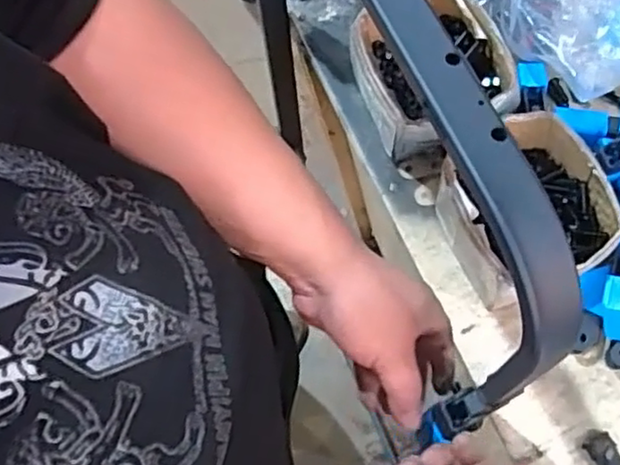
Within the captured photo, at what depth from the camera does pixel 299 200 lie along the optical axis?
41.7 cm

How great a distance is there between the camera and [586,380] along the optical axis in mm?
568

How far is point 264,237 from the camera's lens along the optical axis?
42.2 cm

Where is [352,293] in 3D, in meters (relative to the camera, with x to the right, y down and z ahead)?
(0.030, 0.038, 0.431)

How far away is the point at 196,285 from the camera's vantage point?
33.4 cm

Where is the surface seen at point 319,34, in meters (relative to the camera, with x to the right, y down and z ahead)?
(0.014, -0.227, 0.741)

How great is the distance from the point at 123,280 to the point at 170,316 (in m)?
0.026

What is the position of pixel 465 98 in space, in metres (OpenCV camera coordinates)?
(0.080, -0.069, 0.322)

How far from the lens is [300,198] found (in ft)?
1.370

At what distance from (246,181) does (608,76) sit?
0.406m

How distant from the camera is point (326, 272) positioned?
42.7 cm

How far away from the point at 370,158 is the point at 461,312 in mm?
183

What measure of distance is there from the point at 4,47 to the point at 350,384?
115.9cm

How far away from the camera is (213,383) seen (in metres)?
0.321

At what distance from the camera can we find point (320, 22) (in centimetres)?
73.8

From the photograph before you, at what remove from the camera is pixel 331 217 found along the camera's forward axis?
0.425 m
